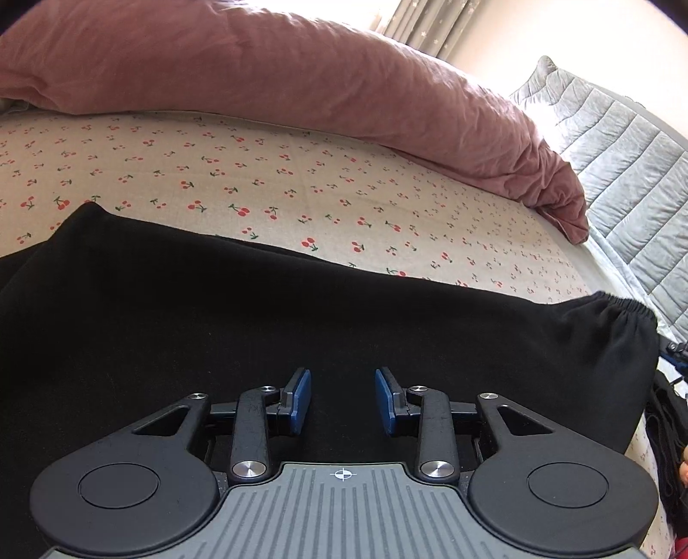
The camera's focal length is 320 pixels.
> Is the surface at [326, 277] more remote from the camera than the surface at [168, 176]?
no
> what is distance of the surface at [204, 121] to the camera
Measure in cm.
33.9
> Need the camera-distance difference: the surface at [462, 62] minus the surface at [231, 332]. Measure in cm.
161.8
> Need depth of the surface at [80, 243] from the camera. Measure in cm.
13.2
> Report the depth value at the surface at [130, 233]. Measure in cm.
15.2
> How far does the surface at [462, 62] sit from the surface at [326, 277]? Measure in cm.
249.9
> How far from the surface at [231, 332] is the surface at [130, 233]? Measure in cm.
8.5
